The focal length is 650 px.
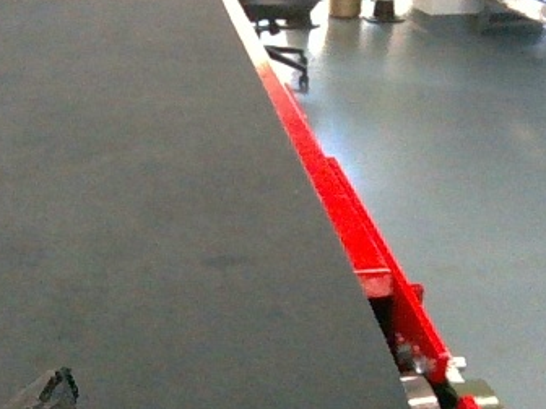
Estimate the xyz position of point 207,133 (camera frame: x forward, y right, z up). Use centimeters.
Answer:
(79.9, -8.0, 8.5)

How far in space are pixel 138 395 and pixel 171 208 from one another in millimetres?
249

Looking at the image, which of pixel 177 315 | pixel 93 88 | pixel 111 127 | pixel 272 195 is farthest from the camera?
pixel 93 88

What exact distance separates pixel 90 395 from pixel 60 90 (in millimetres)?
632

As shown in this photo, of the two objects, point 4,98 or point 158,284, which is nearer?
point 158,284

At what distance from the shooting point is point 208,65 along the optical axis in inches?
41.12

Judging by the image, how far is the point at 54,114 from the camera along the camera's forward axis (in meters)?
0.852

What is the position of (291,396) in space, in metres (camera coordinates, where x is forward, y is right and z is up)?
(0.407, 0.012, -0.122)

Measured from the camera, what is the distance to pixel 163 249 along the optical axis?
557 mm

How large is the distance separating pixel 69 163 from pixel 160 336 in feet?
1.084

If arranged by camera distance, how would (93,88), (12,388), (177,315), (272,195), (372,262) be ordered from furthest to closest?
(93,88)
(272,195)
(372,262)
(177,315)
(12,388)

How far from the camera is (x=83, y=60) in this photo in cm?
106.0

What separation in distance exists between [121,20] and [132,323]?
98.1 cm

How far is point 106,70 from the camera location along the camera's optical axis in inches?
40.04

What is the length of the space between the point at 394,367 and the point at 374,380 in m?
0.018

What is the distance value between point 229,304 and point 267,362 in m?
0.071

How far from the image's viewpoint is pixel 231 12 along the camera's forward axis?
137.8cm

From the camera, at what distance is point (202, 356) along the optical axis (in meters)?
0.437

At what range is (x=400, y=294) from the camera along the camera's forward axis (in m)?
0.512

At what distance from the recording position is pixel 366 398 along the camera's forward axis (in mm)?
410

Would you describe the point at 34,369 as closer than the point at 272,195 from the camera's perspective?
Yes

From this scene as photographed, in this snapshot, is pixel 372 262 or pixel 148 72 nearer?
pixel 372 262

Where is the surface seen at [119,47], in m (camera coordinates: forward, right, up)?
(1.128, -0.262, 0.266)
